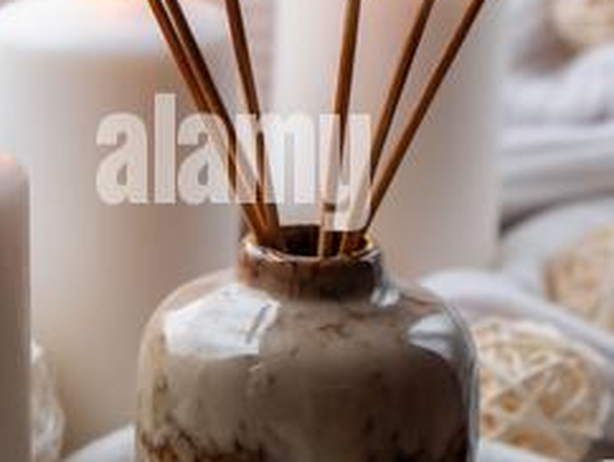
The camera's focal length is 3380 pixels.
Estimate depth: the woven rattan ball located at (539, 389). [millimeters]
Approx. 914 mm
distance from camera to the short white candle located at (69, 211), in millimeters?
Approx. 912 mm
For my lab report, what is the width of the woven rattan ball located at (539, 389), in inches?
Approx. 1.8 in
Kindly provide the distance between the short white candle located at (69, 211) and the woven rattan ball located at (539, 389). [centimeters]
Approx. 13.6 cm
